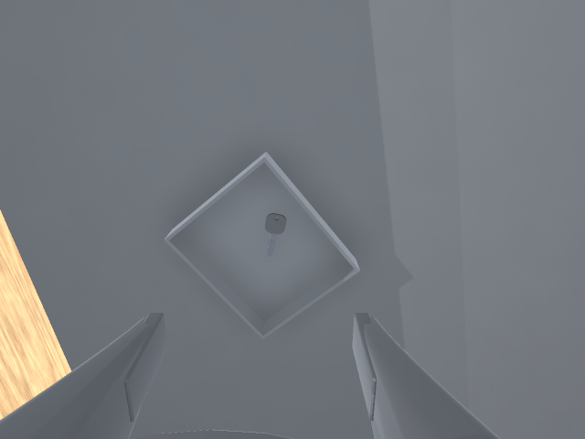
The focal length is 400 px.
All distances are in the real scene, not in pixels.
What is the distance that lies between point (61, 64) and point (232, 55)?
157mm

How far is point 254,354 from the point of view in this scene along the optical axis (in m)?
0.477

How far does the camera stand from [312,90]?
379 millimetres

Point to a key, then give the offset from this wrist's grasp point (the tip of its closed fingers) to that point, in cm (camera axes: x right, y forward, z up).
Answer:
(274, 229), offset (-0.7, 27.5, 2.9)

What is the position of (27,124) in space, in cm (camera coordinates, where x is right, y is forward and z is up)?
(-25.4, 38.7, 9.1)

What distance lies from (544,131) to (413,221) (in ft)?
0.495

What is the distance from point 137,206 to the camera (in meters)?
0.415

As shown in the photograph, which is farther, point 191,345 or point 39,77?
point 191,345

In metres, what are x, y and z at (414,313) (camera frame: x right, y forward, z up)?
(0.139, 0.460, -0.107)

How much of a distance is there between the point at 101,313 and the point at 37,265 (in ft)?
0.276

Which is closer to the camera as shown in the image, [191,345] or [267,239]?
[267,239]

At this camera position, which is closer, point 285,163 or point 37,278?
point 285,163

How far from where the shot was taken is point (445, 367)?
19.12 inches

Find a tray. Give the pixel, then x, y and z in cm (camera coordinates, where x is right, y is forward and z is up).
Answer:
(243, 247), at (-5.2, 42.8, -3.0)

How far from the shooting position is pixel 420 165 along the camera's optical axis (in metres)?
0.404

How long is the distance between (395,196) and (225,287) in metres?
0.203

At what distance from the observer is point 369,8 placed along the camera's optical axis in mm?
357

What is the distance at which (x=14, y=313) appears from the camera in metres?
0.736

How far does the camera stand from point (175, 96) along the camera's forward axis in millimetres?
380
